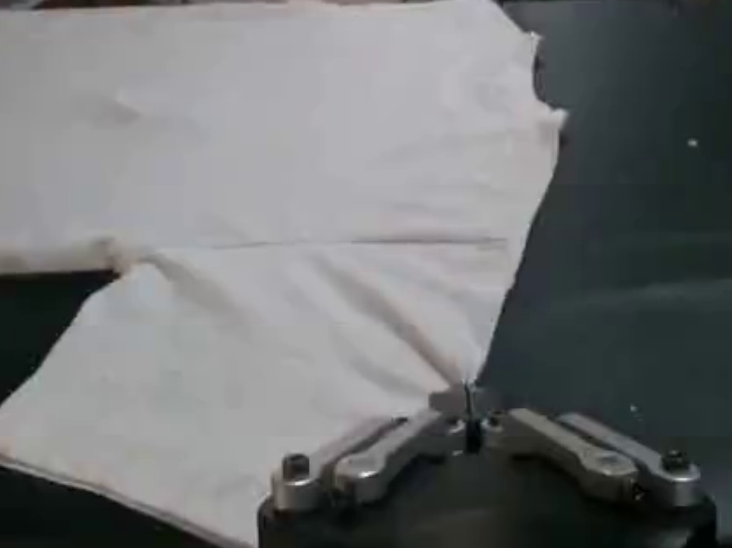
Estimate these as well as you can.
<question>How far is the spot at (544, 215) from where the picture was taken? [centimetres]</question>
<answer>29.9</answer>
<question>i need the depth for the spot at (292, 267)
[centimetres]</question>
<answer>29.3</answer>
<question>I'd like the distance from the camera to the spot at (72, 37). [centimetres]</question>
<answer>60.1</answer>
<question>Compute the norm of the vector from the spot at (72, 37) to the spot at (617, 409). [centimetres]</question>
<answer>62.3</answer>
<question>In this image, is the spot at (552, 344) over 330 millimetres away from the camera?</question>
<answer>no</answer>
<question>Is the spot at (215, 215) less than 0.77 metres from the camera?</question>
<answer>yes</answer>
